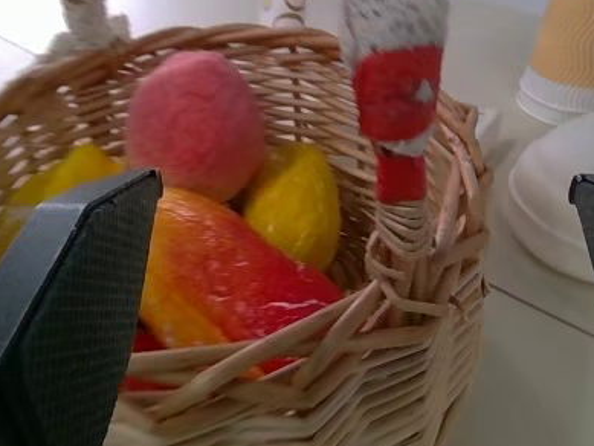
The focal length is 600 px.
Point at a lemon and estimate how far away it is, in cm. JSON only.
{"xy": [290, 200], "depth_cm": 24.8}
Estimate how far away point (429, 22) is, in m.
0.114
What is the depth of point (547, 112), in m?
0.421
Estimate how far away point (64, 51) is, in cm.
25.7
